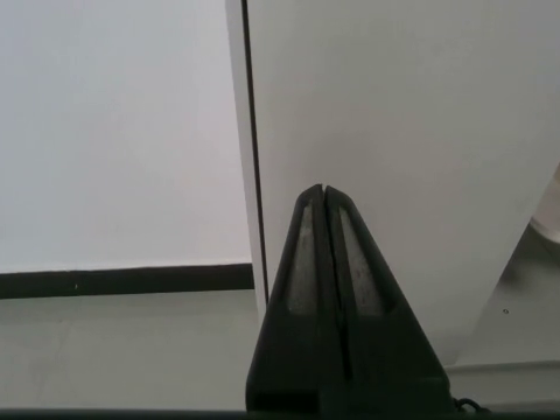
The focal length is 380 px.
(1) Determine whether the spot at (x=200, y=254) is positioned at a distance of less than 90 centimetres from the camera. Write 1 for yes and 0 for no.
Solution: 1
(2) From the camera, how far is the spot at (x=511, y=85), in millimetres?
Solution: 231 millimetres.
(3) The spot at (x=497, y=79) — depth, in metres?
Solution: 0.229 metres.
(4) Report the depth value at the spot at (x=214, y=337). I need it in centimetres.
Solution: 62.8 centimetres.
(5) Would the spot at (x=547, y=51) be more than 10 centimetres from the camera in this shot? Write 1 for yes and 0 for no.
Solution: 1
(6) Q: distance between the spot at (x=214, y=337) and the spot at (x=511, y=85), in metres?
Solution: 0.549 metres.
